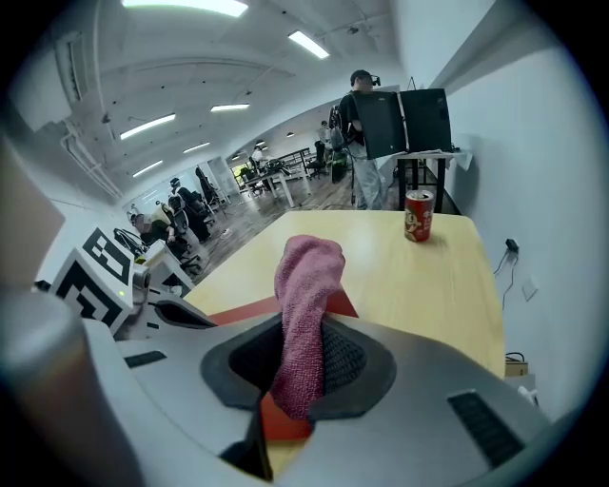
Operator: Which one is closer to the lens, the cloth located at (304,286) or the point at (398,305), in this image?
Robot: The cloth located at (304,286)
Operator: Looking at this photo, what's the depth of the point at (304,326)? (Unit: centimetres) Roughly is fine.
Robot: 8 centimetres
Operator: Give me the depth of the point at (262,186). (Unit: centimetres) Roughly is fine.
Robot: 451 centimetres
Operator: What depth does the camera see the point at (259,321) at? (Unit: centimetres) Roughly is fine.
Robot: 8 centimetres
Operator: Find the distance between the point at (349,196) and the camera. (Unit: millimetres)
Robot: 2411 millimetres
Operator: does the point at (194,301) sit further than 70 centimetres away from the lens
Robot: No
